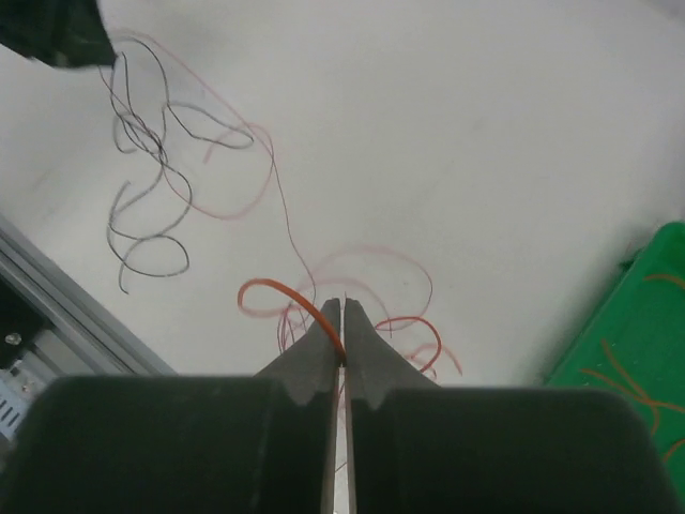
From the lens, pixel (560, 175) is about 51.1 centimetres away.
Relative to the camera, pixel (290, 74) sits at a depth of 54.2 centimetres.
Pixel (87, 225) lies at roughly 50.3 centimetres from the camera.
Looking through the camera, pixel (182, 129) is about 52.7 centimetres away.
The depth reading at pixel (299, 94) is 53.6 centimetres.
